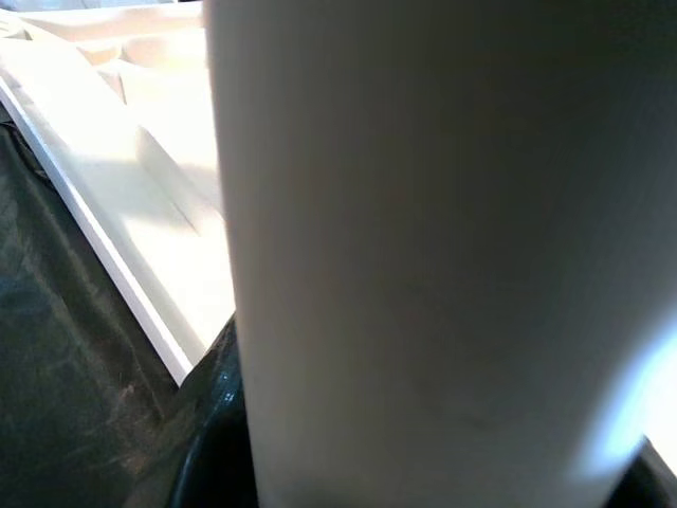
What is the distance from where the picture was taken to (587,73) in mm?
43

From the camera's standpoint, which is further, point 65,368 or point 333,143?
point 65,368

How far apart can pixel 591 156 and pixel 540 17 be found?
15mm

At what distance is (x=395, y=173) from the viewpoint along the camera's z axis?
1.93 inches

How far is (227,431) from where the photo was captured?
61 millimetres

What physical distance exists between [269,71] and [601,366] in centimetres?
5.7

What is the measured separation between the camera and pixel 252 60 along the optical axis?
5.0 cm

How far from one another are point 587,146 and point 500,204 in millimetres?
11

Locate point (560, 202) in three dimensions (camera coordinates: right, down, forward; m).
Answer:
(0.025, -0.005, 0.048)

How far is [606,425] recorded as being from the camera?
2.45 inches

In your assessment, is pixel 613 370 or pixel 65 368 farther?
pixel 65 368

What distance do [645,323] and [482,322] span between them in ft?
0.07

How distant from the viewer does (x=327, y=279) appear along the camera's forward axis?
0.06m

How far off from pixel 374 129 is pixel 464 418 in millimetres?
41

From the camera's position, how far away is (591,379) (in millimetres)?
58

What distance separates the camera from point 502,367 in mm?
56

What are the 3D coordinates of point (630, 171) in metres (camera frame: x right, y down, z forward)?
(0.033, -0.009, 0.047)

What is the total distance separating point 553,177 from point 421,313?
2.2 centimetres

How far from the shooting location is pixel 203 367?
69 millimetres

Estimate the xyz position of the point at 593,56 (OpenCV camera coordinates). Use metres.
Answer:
(0.026, -0.019, 0.042)

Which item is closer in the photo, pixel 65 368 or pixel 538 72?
pixel 538 72
